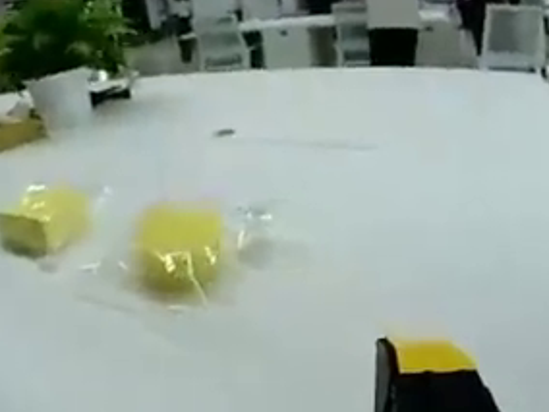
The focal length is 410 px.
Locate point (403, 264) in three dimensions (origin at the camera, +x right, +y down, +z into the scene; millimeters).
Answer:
(110, 48, 330)

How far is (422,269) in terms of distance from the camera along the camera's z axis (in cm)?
32.0

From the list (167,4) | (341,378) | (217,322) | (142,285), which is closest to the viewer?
(341,378)

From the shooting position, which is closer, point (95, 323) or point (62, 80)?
point (95, 323)

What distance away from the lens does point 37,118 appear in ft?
2.499

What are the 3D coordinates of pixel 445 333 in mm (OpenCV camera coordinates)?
(124, 87, 257)

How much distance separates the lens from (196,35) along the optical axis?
138.65 inches

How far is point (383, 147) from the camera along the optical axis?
55.5 cm

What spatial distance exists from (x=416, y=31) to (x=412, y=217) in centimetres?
257.1

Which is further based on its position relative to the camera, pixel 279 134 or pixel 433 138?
pixel 279 134

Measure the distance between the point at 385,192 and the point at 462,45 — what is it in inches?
104.44

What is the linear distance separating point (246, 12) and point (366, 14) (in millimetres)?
2958

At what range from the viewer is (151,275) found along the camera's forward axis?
0.323 metres

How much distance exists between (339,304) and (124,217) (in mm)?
262

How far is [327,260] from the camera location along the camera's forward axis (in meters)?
0.345

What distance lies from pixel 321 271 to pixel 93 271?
0.202 metres

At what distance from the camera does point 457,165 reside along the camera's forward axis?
0.485m

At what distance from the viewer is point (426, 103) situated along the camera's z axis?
0.728 meters

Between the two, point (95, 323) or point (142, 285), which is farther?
point (142, 285)

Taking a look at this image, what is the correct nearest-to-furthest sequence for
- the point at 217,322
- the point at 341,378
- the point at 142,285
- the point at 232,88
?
1. the point at 341,378
2. the point at 217,322
3. the point at 142,285
4. the point at 232,88

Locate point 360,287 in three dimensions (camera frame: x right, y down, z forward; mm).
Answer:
(69, 62, 310)

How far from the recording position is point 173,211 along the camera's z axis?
0.354m

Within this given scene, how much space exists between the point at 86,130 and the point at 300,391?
75.2 cm
